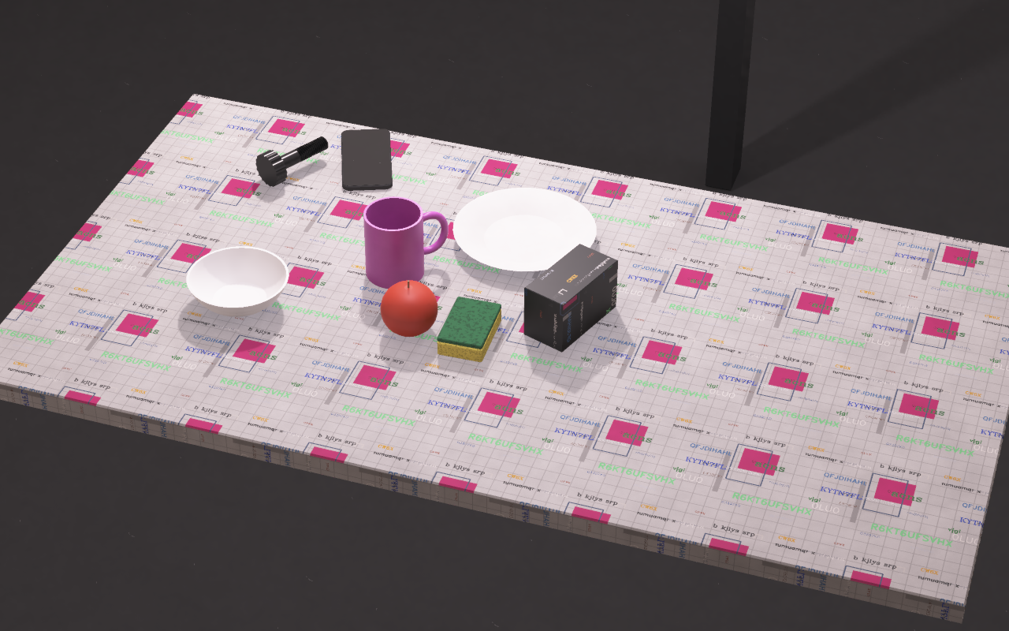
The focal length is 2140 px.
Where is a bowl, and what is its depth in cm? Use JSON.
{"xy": [237, 280], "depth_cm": 277.0}
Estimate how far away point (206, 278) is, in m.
2.752
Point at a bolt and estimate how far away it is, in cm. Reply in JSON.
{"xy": [279, 164], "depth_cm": 292.2}
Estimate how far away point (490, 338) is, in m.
2.672
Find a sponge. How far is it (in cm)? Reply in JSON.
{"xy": [469, 329], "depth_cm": 265.8}
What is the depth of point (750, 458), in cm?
251.3
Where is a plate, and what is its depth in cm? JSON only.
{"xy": [523, 228], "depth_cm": 286.8}
